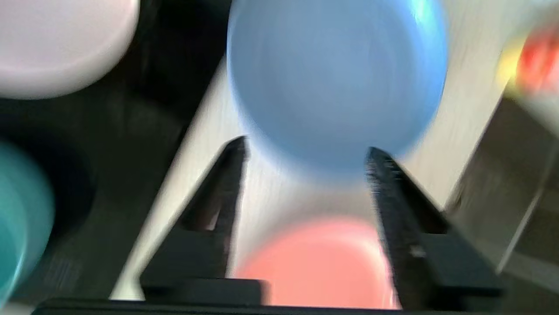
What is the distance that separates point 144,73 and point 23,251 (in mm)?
148

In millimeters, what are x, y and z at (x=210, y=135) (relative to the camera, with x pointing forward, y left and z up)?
(242, 60, 22)

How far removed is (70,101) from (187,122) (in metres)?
0.09

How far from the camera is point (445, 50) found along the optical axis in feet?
0.89

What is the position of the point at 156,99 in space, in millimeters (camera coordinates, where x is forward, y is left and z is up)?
(227, 99, 50)

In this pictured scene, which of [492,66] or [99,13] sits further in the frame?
[492,66]

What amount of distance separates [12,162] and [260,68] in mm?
193

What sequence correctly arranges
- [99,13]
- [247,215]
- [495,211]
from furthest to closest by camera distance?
[495,211] > [247,215] > [99,13]

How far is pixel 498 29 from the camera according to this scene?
314 millimetres

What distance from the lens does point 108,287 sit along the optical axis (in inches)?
9.33

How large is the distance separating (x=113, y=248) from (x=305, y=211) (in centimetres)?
16.9

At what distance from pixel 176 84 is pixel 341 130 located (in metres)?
0.15

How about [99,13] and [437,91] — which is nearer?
[99,13]

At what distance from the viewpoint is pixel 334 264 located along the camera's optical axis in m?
0.30

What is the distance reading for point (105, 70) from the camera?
0.21 meters

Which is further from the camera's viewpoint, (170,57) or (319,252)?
(319,252)

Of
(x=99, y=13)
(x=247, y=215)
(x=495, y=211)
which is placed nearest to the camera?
(x=99, y=13)

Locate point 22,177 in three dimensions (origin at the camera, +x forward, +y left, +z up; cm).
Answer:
(19.7, 18.0, -1.1)

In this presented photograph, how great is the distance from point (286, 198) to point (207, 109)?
10.7cm

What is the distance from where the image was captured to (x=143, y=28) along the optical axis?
21.7 centimetres

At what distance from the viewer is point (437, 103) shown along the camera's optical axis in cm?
27.4

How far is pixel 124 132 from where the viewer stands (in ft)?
0.74

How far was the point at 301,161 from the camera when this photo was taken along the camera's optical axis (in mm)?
264
